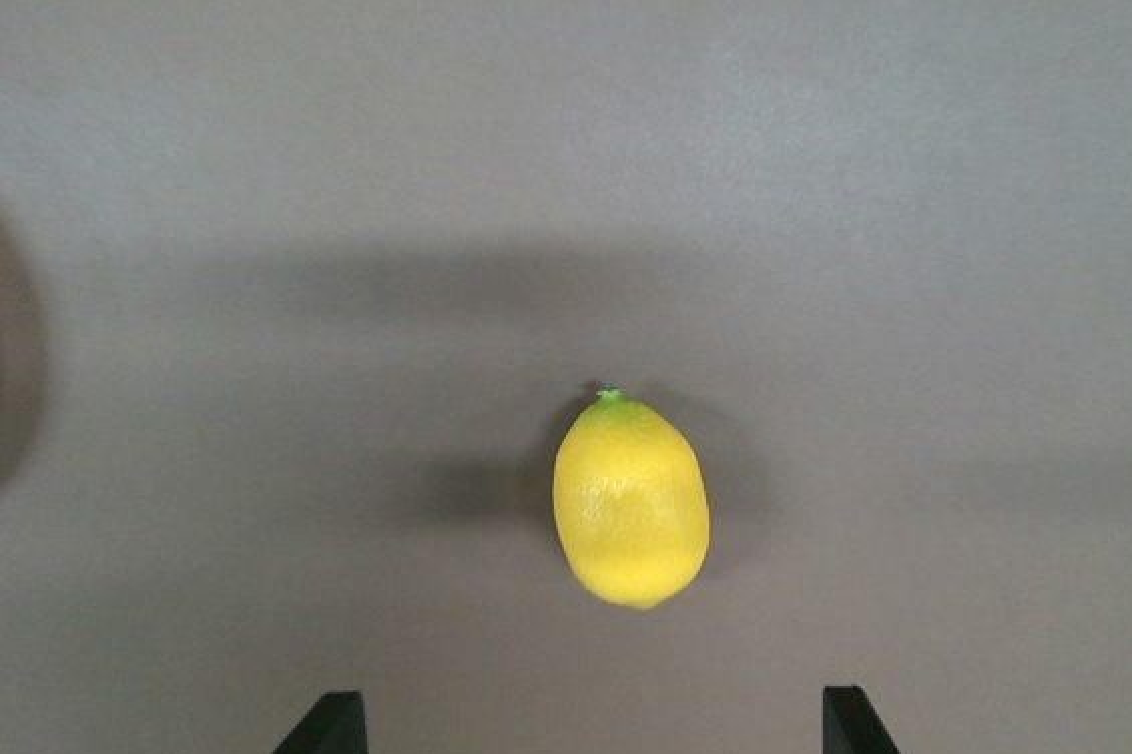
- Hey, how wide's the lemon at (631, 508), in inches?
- 2.5 in
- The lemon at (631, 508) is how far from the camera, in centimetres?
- 30.3 cm
